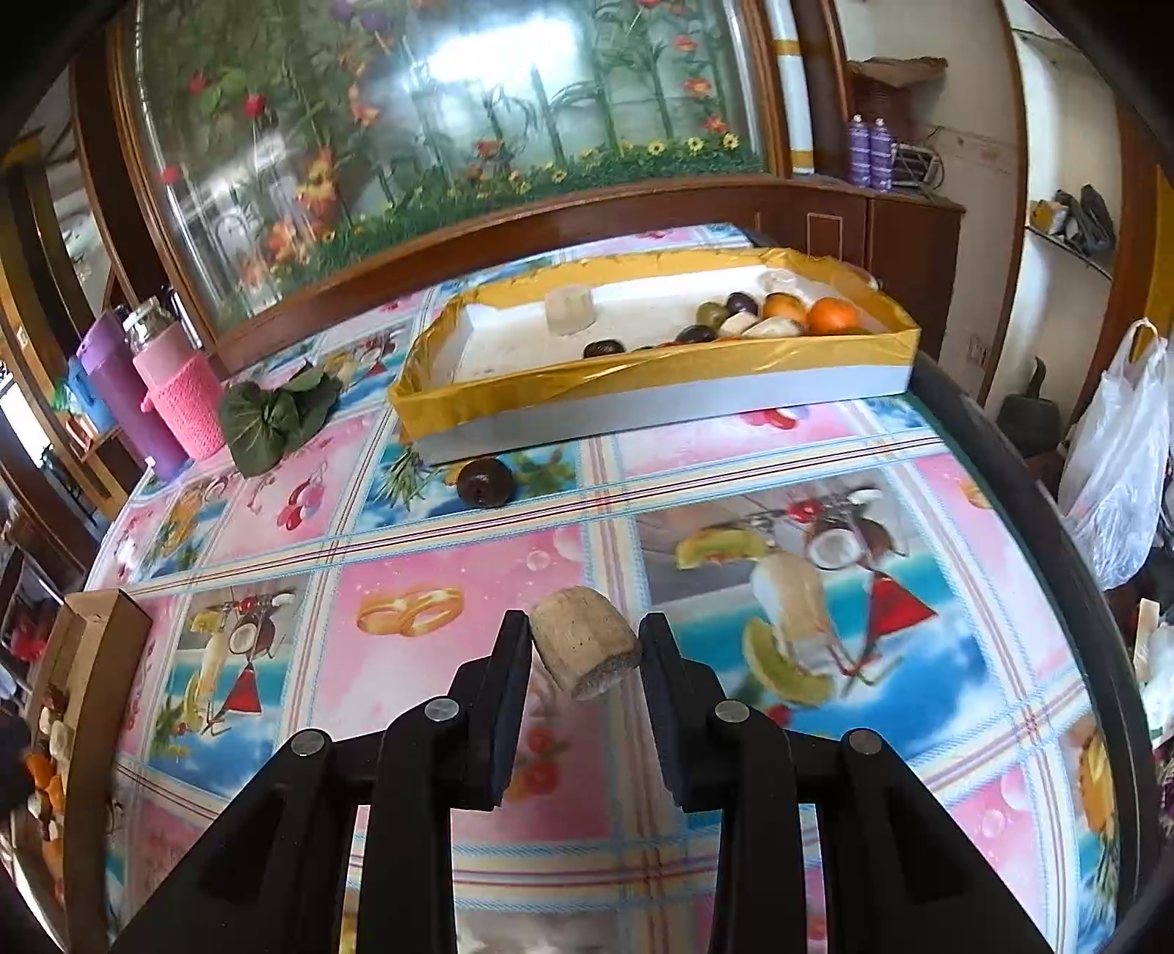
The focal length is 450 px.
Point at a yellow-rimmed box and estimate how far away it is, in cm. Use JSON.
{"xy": [569, 398], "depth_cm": 20.9}
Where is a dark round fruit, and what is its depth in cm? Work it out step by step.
Position in the image: (483, 481)
Opposite edges: (456, 482), (514, 482)
Apparent size = 514 − 456 = 58 px
True size ≈ 2.8 cm
Distance = focal length × true size / apparent size = 450 × 2.8 / 58 = 21.7 cm
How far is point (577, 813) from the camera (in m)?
0.117
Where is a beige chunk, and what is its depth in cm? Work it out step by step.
Position in the image: (585, 641)
Opposite edges: (544, 665), (620, 614)
Apparent size = √((620 − 544)² + (665 − 614)²) = 92 px
True size ≈ 2.4 cm
Distance = focal length × true size / apparent size = 450 × 2.4 / 92 = 11.7 cm
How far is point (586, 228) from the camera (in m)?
0.989
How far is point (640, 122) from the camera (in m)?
0.869
